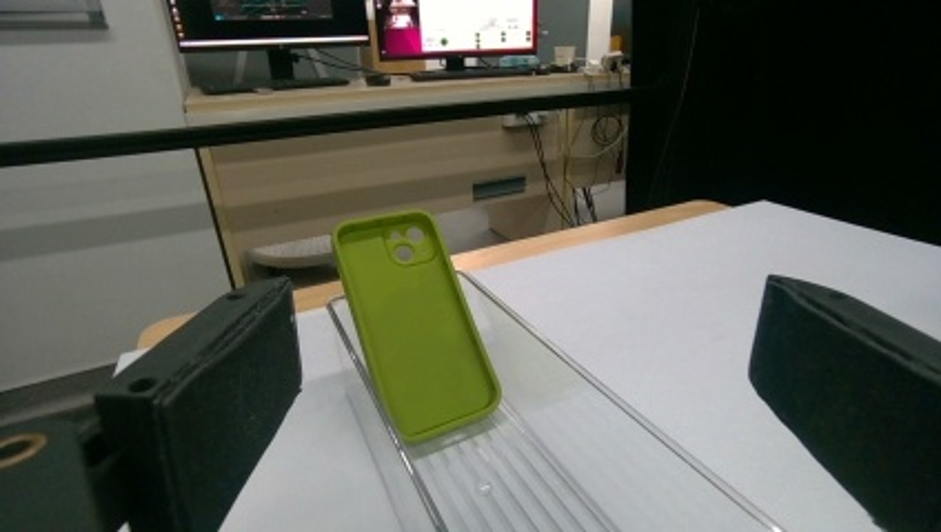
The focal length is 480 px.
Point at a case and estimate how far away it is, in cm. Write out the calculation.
Pixel: (416, 324)
Edge pixels: (370, 217), (454, 432)
Size in the image = sqrt((454 - 370)**2 + (432 - 217)**2) = 231 px
Actual size ~ 15.5 cm
Distance from the camera = focal length * actual size / size in the image = 480 * 15.5 / 231 = 32.2 cm
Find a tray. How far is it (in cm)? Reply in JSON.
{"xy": [578, 442], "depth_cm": 26.4}
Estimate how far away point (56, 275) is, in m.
1.20
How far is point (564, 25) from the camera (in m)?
3.41
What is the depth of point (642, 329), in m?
0.40
